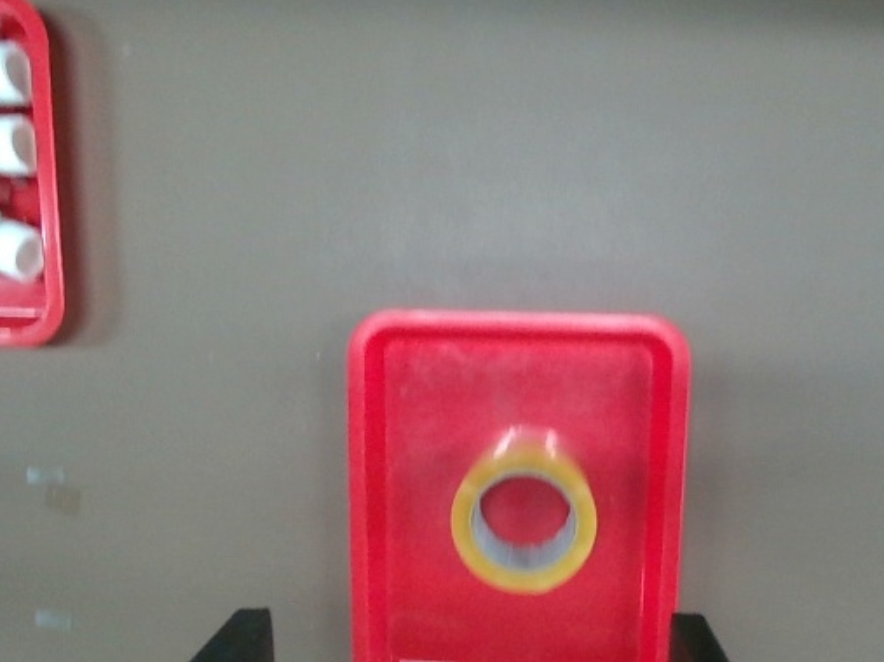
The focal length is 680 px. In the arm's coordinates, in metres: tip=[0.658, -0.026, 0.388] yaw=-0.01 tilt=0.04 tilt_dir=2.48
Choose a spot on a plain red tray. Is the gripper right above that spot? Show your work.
Plain red tray: pixel (442, 382)
Going straight down, the gripper lands at: (521, 414)
Error right in the image ≈ -0.064 m
Error up in the image ≈ 0.027 m
Image right, in the arm's axes = (cos(yaw), sin(yaw)) = (cos(-0.01), sin(-0.01)) = (1.000, -0.010)
Image up, in the arm's axes = (-sin(yaw), cos(yaw)) = (0.010, 1.000)
Move = error right · image right + error up · image up = -0.064 · (1.000, -0.010) + 0.027 · (0.010, 1.000) = (-0.064, 0.028) m
Target = tip + move = (0.658, -0.026) + (-0.064, 0.028) = (0.594, 0.002) m
Distance to move = √((-0.064)² + 0.028²) = 0.070 m
Lined up (within 0.02 m)? 0.070 ≥ 0.02, so no
